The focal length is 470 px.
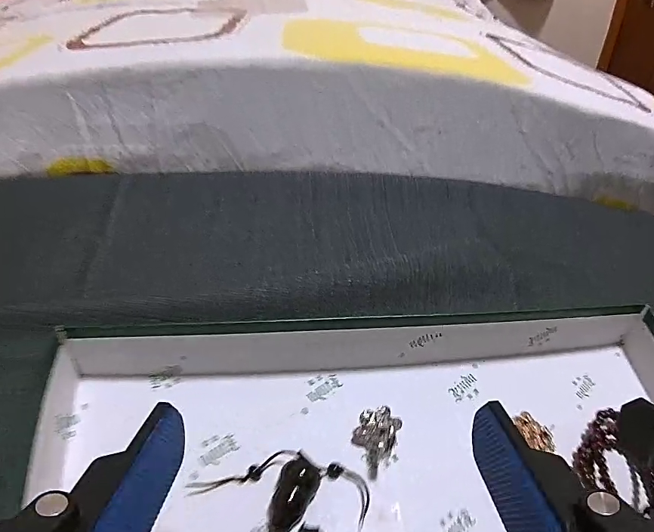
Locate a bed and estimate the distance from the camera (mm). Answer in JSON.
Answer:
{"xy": [217, 91], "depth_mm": 390}

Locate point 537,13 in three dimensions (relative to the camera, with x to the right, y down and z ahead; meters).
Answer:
(0.884, -1.081, 1.625)

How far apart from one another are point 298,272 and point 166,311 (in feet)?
0.298

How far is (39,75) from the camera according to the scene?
0.375 meters

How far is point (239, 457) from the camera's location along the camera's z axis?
0.188 m

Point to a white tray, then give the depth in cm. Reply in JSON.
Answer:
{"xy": [330, 351], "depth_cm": 22.1}

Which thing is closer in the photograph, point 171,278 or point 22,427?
point 22,427

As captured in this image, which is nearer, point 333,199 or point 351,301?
point 351,301

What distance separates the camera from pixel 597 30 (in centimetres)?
166.7

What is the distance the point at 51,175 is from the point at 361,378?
0.360m

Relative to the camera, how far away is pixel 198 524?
0.535 ft

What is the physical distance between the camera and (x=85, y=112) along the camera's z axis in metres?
0.384

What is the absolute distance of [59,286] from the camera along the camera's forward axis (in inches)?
10.60

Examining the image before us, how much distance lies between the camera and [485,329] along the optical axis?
228mm

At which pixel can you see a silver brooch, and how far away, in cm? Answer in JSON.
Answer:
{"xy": [379, 431], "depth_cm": 20.5}

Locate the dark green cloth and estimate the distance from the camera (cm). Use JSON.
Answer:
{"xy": [330, 257], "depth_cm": 32.3}

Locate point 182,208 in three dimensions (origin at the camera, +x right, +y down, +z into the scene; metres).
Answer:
(-0.113, -0.045, 0.353)

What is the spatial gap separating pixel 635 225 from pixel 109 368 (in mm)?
493

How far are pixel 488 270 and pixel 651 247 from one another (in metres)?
0.218

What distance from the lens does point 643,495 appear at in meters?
0.180

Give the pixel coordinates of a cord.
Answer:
[292, 484]

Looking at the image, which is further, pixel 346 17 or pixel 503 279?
pixel 346 17
